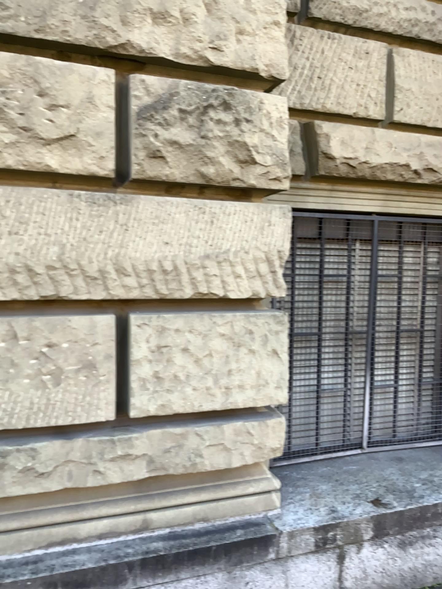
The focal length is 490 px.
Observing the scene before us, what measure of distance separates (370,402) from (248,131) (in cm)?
200

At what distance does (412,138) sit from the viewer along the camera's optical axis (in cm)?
293

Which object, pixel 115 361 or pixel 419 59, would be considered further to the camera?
pixel 419 59

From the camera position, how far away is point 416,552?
254 cm

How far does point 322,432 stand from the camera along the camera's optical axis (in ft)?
10.4

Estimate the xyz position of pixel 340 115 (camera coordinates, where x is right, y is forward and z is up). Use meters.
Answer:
(0.69, 2.81, 0.99)

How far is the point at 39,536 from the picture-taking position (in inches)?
80.5

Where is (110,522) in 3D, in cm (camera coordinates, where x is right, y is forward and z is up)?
(-48, 214, -102)

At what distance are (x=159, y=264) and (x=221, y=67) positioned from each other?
0.93 meters

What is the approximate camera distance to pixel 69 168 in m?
1.99

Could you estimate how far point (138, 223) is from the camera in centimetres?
207

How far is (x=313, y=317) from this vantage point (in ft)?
10.3

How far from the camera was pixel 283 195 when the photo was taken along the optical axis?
251 cm

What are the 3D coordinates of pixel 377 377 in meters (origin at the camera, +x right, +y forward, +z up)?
(1.06, 3.33, -0.60)

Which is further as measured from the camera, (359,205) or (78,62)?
(359,205)

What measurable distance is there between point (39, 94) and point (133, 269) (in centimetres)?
77

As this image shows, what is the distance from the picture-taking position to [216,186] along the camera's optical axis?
2.21 m

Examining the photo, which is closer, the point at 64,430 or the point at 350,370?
the point at 64,430

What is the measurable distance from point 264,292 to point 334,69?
142cm

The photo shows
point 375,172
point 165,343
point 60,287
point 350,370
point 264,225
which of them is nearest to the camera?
point 60,287

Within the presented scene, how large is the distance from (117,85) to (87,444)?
149cm

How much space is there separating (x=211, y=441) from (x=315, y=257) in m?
1.41

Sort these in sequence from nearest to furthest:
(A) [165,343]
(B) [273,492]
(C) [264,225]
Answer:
(A) [165,343], (C) [264,225], (B) [273,492]
